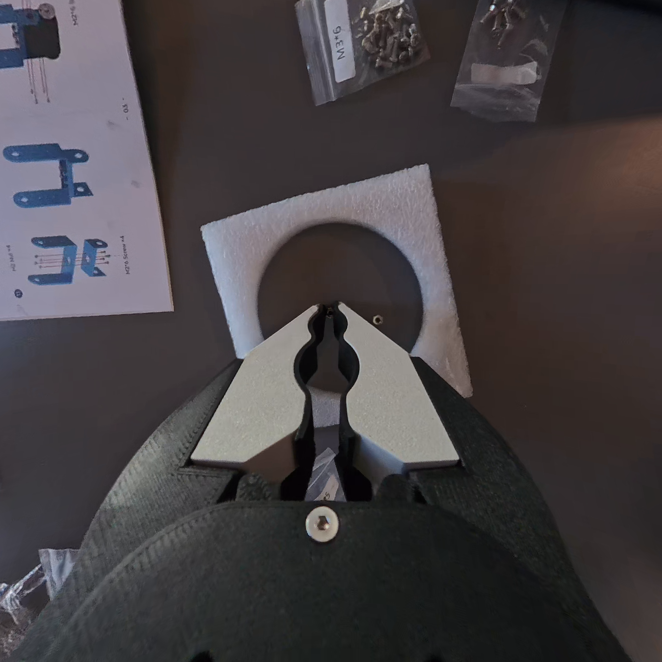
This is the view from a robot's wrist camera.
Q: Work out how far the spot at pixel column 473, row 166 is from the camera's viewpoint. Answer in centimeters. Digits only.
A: 14.1
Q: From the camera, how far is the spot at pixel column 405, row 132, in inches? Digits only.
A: 5.6
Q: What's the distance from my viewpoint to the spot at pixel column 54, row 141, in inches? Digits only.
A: 5.8
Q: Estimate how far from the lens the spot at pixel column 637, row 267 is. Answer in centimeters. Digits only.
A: 14.1
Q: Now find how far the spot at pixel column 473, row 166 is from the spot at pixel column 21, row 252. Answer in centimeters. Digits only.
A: 25.5
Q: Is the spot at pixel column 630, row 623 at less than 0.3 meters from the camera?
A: Yes
